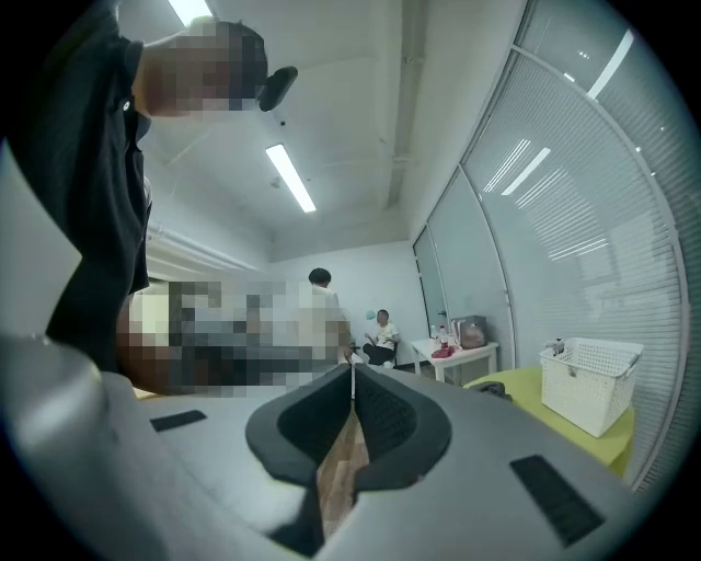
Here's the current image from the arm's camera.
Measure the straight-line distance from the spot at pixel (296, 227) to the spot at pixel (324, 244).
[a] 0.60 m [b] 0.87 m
b
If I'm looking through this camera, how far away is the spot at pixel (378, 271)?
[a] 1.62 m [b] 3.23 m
b
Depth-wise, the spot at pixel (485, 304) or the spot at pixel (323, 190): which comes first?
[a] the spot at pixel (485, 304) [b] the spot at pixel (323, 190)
a
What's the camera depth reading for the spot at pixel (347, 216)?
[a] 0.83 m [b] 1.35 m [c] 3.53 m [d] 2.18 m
c
